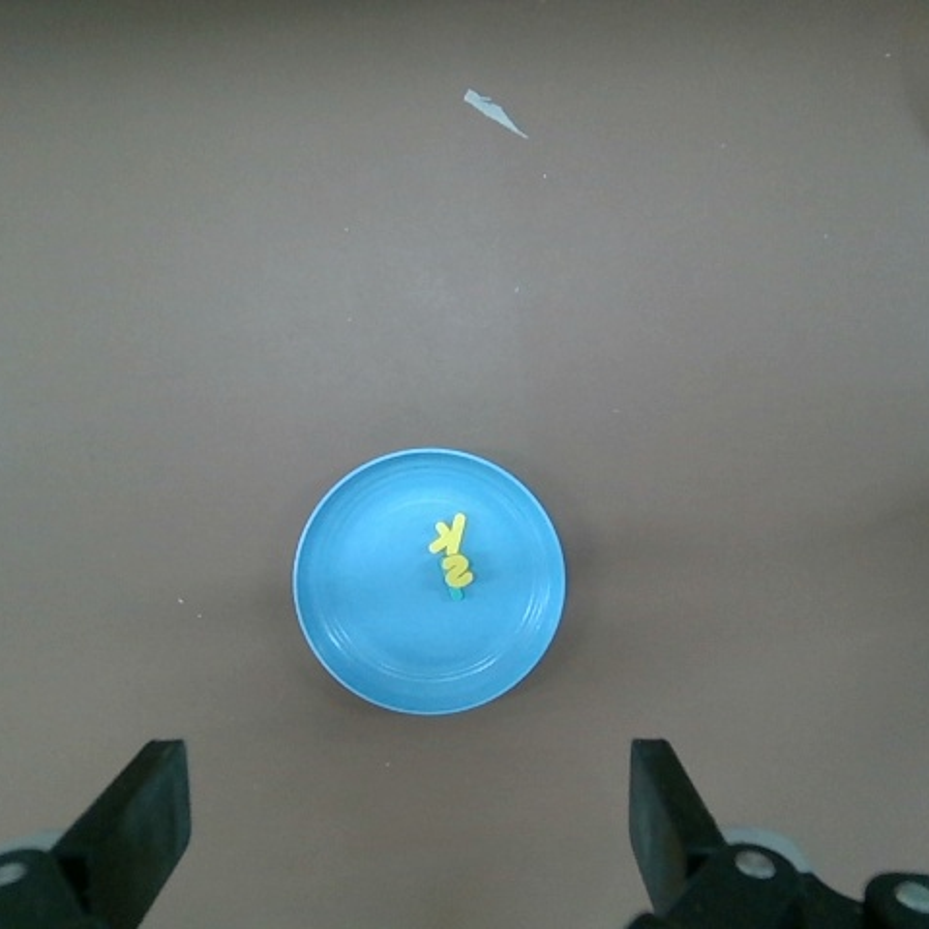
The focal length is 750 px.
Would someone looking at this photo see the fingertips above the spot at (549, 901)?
Yes.
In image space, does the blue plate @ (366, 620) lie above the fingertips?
Yes.
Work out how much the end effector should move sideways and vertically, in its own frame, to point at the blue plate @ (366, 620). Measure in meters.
Left 0.060 metres; down 0.084 metres.
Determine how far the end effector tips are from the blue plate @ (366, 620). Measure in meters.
0.408 metres.
